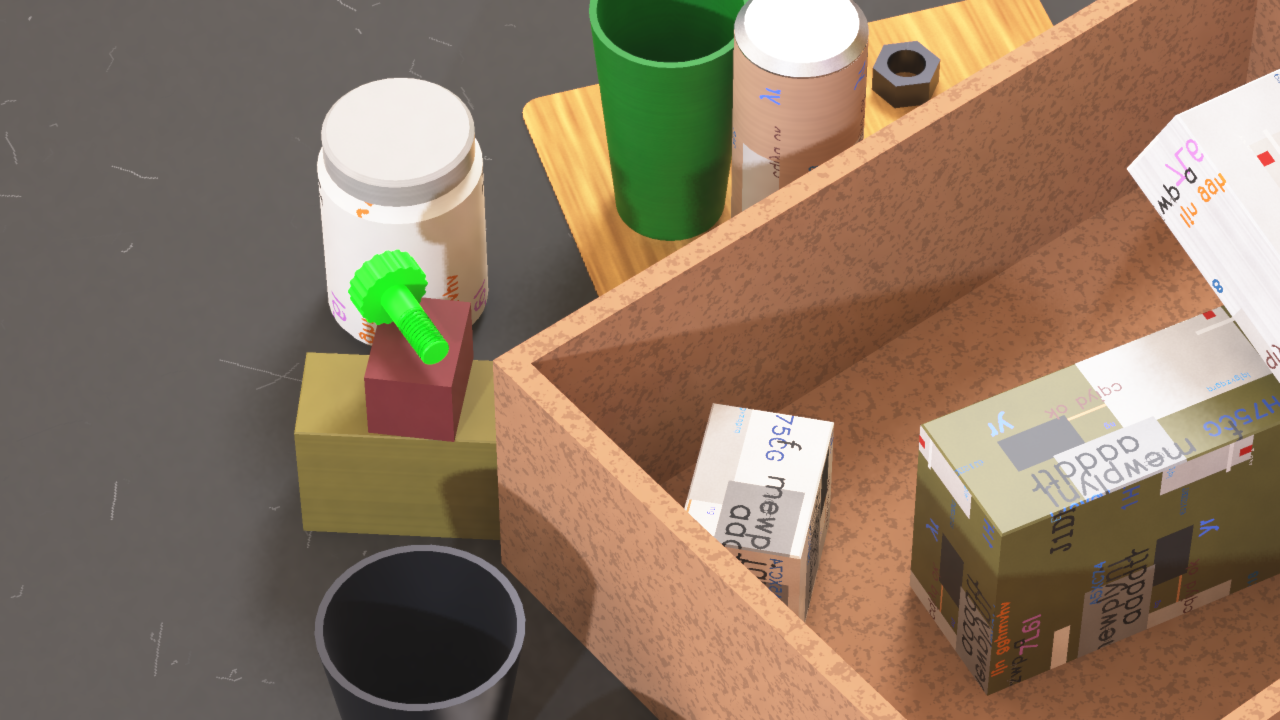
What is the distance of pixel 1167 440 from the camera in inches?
64.39

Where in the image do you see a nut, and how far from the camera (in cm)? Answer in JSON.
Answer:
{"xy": [909, 63], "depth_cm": 190.1}

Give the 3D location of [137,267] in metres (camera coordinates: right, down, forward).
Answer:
(-0.209, -0.038, 1.833)

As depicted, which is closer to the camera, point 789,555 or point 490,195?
point 789,555

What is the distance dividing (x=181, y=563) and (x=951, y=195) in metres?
0.338

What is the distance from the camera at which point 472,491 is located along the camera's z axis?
171.4 cm

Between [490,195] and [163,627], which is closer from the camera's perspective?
[163,627]

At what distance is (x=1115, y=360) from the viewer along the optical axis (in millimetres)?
1662

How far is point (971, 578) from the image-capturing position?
5.411 feet

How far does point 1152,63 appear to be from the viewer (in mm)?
1801

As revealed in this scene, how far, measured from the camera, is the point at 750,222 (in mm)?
1682

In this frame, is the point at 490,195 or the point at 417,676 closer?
the point at 417,676

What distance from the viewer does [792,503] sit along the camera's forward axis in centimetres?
166.2

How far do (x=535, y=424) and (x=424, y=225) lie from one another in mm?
139

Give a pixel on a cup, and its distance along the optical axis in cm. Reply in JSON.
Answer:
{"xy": [667, 109], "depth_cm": 177.1}

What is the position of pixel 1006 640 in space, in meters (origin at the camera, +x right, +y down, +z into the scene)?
(0.138, 0.105, 1.657)

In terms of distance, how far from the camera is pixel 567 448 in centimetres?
162.1

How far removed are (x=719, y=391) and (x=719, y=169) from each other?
0.122m

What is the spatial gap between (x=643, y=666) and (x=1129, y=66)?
0.332 meters
